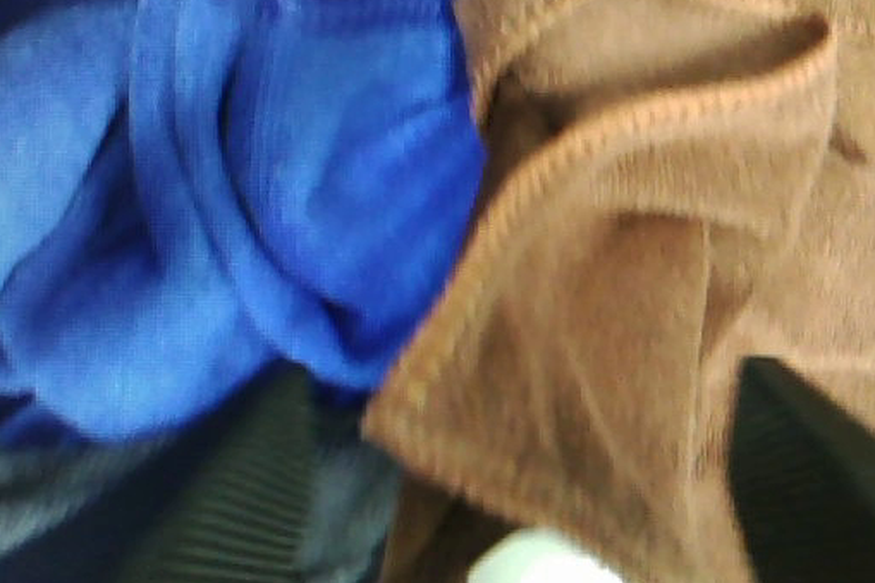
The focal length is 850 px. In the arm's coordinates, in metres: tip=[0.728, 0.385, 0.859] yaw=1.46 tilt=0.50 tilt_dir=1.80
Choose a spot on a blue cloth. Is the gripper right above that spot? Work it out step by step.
Blue cloth: at (229, 150)
Going straight down, the gripper lands at: (517, 420)
Error right in the image ≈ -0.029 m
Error up in the image ≈ 0.034 m
Image right, in the arm's axes = (cos(yaw), sin(yaw)) = (cos(1.46), sin(1.46)) = (0.111, 0.994)
Image up, in the arm's axes = (-sin(yaw), cos(yaw)) = (-0.994, 0.111)
Move = error right × image right + error up × image up = -0.029 × (0.111, 0.994) + 0.034 × (-0.994, 0.111) = (-0.037, -0.025) m
New position = tip + move = (0.728, 0.385) + (-0.037, -0.025) = (0.691, 0.360) m
Distance to move = √((-0.037)² + (-0.025)²) = 0.045 m
Lined up (within 0.02 m)? 0.045 ≥ 0.02, so no
